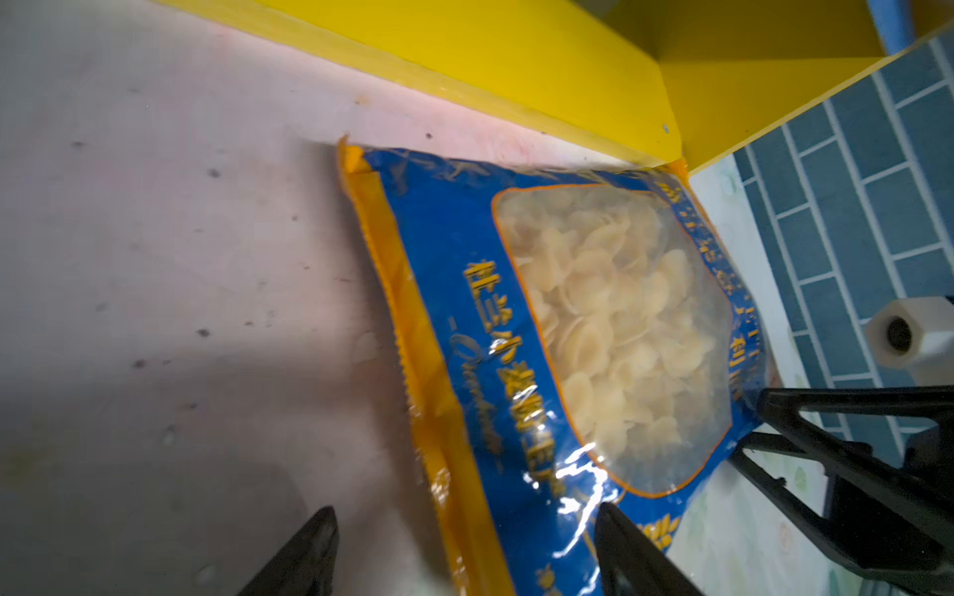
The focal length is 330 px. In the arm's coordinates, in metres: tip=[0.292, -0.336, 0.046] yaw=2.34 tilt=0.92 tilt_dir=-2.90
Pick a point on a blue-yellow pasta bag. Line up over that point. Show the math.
Blue-yellow pasta bag: at (581, 342)
Going straight down, the gripper lands at: (436, 510)
Error right in the picture ≈ 0.053 m
Error up in the picture ≈ 0.053 m
Picture right, in the arm's axes = (cos(yaw), sin(yaw)) = (cos(2.34), sin(2.34)) = (-0.696, 0.718)
Picture up, in the arm's axes = (-sin(yaw), cos(yaw)) = (-0.718, -0.696)
Move = error right · picture right + error up · picture up = 0.053 · (-0.696, 0.718) + 0.053 · (-0.718, -0.696) = (-0.075, 0.001) m
New position = tip + move = (0.292, -0.336) + (-0.075, 0.001) = (0.217, -0.335) m
Length of the move = √((-0.075)² + 0.001²) = 0.075 m
Already lined up (within 0.02 m)? 0.075 ≥ 0.02, so no
